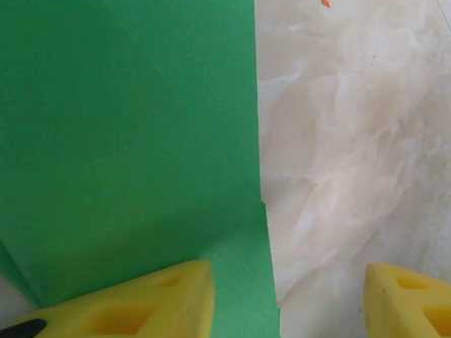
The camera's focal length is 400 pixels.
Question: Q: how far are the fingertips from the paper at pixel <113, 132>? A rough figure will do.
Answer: Around 2 inches.

